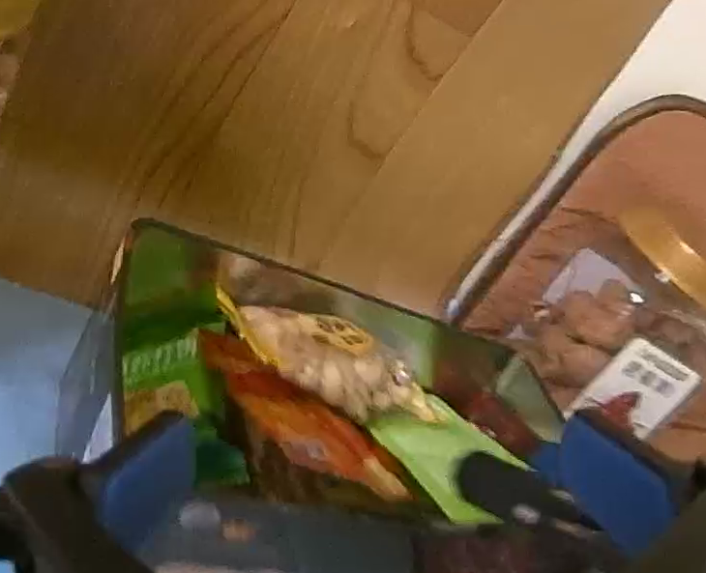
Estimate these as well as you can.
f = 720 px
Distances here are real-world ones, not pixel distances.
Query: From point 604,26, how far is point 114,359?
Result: 29.5 cm
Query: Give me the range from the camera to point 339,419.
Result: 24.6 cm
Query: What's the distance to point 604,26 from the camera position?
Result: 34.6 cm
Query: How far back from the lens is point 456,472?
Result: 24.8 cm
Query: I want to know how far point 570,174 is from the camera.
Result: 39.2 cm
